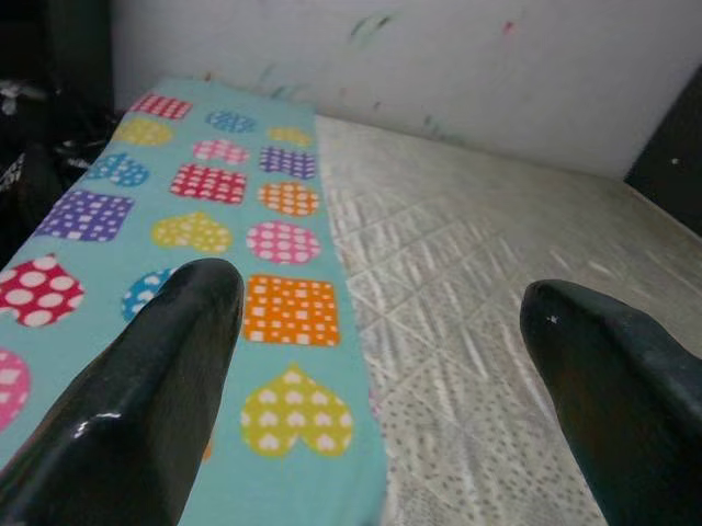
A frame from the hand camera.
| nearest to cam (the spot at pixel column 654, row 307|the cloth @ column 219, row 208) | The cloth @ column 219, row 208. |
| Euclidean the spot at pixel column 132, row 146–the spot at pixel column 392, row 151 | 70.5 cm. |
